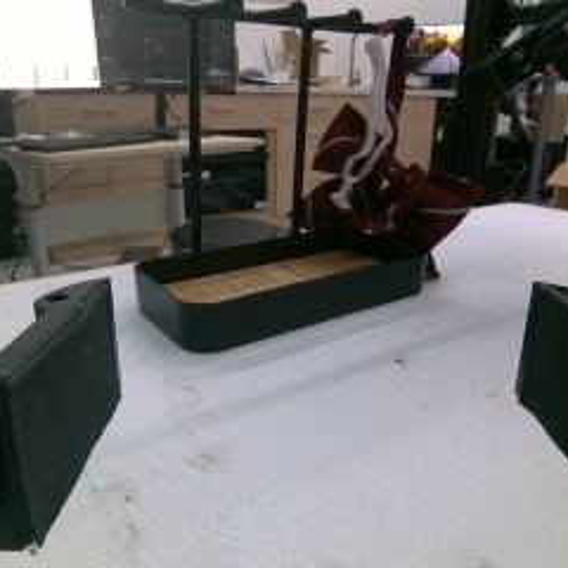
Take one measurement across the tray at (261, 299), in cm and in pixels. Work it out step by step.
Actual span: about 19.9 cm
Edge pixels: (142, 312), (425, 266)
Span in the image = sqrt((425 - 142)^2 + (312 - 266)^2) = 287 px
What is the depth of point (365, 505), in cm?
18.2
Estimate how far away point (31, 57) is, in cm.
153.5
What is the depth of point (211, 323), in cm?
28.4
